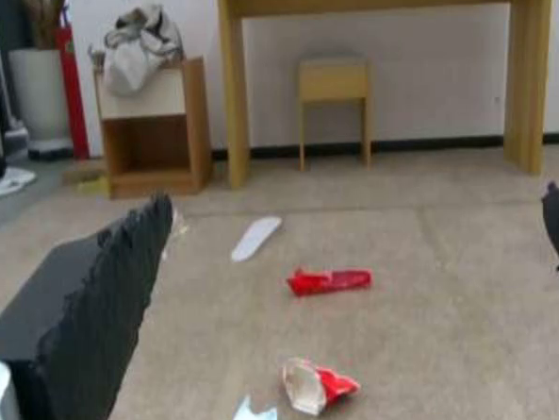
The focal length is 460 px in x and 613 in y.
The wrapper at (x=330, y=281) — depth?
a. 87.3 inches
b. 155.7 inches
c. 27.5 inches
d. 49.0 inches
d
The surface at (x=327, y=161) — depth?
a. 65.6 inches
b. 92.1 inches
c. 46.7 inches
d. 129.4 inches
b
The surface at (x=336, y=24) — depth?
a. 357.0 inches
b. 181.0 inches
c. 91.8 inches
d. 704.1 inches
c
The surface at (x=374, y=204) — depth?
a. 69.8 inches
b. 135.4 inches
a
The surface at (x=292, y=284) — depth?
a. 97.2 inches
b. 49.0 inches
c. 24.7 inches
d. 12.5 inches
b
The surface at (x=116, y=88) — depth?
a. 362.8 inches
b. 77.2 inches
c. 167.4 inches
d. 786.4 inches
b
